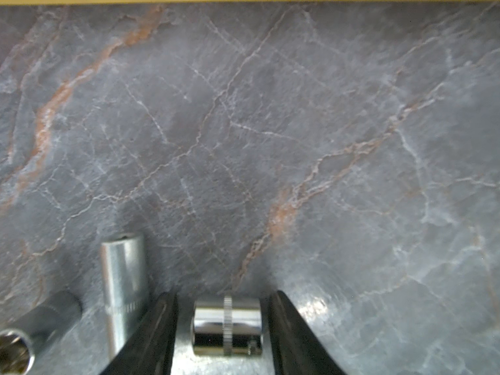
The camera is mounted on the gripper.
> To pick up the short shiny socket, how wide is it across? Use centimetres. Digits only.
2.7
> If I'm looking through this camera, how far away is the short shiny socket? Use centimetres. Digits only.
8.4
